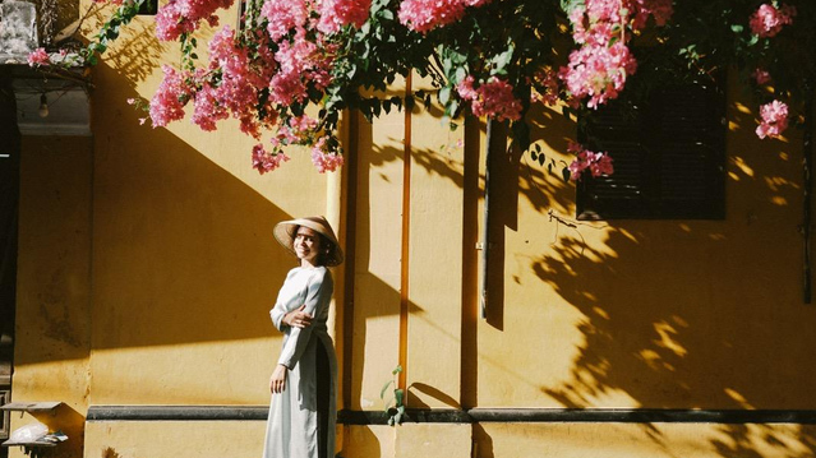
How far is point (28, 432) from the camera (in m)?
6.199
